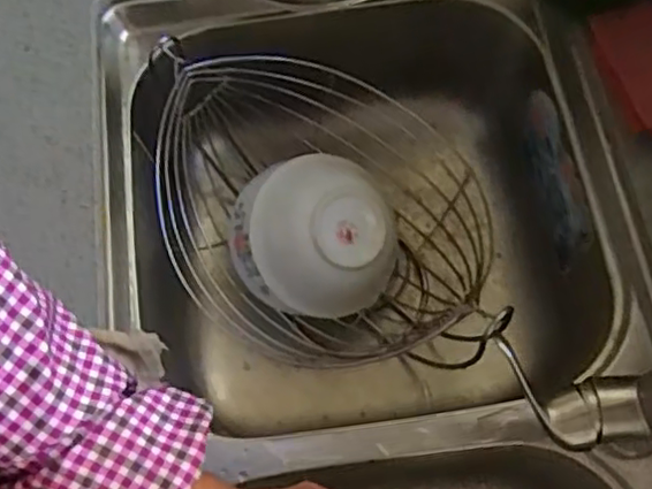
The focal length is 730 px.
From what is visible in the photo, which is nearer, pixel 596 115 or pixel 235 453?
pixel 235 453

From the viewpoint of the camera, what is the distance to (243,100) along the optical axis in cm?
71.2

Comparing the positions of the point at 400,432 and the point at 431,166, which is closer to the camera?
the point at 400,432

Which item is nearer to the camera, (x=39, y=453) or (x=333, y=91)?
(x=39, y=453)

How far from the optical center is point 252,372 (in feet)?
2.38

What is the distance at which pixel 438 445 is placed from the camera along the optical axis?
0.53m

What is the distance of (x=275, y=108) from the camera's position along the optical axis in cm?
72.4

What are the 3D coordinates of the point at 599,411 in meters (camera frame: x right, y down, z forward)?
(0.168, 0.103, 0.454)

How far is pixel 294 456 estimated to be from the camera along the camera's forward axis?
1.721ft

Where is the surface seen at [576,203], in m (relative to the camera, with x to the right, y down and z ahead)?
(0.213, -0.035, 0.627)

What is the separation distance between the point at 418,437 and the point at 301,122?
350 millimetres

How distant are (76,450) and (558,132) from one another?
50.1 cm

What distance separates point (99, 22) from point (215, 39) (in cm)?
10.8

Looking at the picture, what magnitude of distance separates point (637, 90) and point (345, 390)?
14.72 inches

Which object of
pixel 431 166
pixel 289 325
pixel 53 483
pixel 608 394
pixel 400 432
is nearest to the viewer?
pixel 53 483

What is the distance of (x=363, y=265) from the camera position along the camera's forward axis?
64.9 cm

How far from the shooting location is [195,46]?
0.70 m

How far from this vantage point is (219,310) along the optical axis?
0.71 meters

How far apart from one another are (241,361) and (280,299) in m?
0.10

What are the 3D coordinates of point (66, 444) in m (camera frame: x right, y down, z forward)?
(-0.134, 0.103, 0.375)

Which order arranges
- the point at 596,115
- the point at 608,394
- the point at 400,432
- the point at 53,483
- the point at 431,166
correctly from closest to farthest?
the point at 53,483, the point at 608,394, the point at 400,432, the point at 596,115, the point at 431,166

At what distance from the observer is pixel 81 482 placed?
0.37 metres

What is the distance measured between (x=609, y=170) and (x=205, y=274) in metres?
0.37
